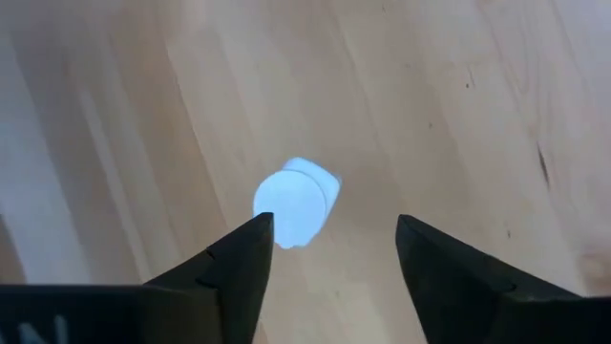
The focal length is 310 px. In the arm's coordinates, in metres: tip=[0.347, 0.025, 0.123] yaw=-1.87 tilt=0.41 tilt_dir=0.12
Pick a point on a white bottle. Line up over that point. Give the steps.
White bottle: at (298, 192)
Going straight down, the gripper lands at: (352, 203)
Offset right in the picture: about -0.024 m
Offset up in the picture: about 0.011 m
Picture right, in the arm's axes = (cos(yaw), sin(yaw)) = (cos(-1.87), sin(-1.87)) = (-0.295, -0.956)
Picture up, in the arm's axes = (-sin(yaw), cos(yaw)) = (0.956, -0.295)
Move = offset right * picture right + offset up * picture up = -0.024 * (-0.295, -0.956) + 0.011 * (0.956, -0.295) = (0.018, 0.020) m
Target = tip + move = (0.347, 0.025) + (0.018, 0.020) = (0.365, 0.045) m
Distance to move = sqrt(0.018^2 + 0.020^2) = 0.027 m
Lined up before moving (within 0.02 m)? 0.027 >= 0.02, so no
